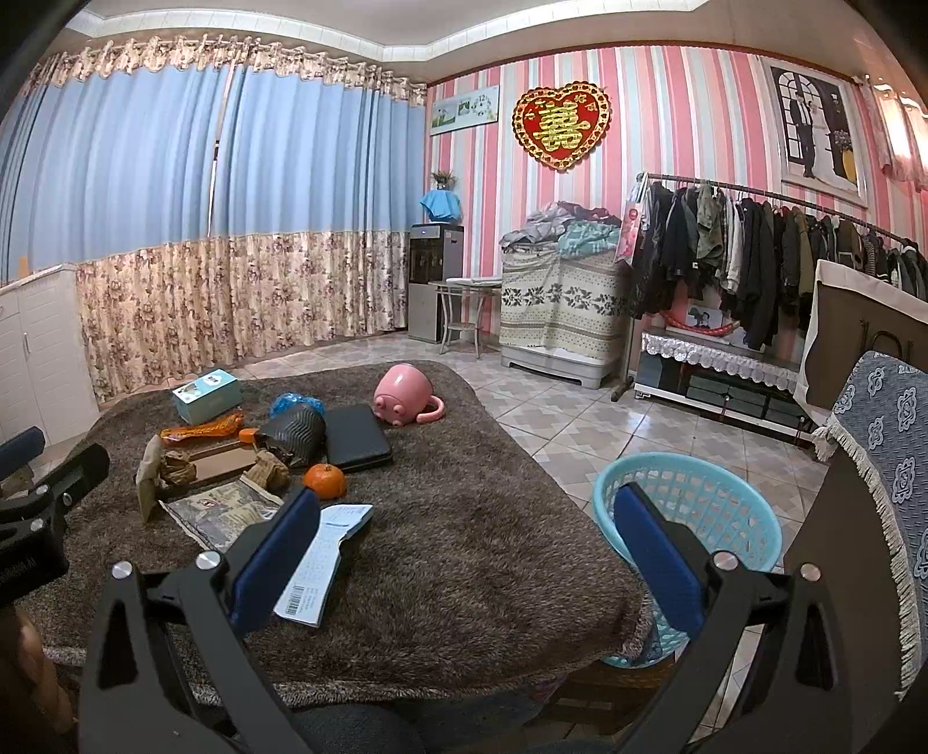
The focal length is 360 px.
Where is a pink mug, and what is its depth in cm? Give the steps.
Location: (404, 391)
Edges: (403, 364), (411, 422)
Size in pixels = √((411 − 403)² + (422 − 364)²) = 59 px
Actual size ≈ 8.8 cm
Depth = focal length × actual size ÷ size in pixels = 360 × 8.8 ÷ 59 = 53.7 cm
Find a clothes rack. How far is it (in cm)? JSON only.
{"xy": [649, 176], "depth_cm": 168.5}
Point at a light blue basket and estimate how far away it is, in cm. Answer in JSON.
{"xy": [729, 517], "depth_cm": 36.8}
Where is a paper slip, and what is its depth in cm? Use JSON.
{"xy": [301, 603], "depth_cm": 20.7}
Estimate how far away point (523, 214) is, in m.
2.594
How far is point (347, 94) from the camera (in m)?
2.172
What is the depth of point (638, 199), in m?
1.667
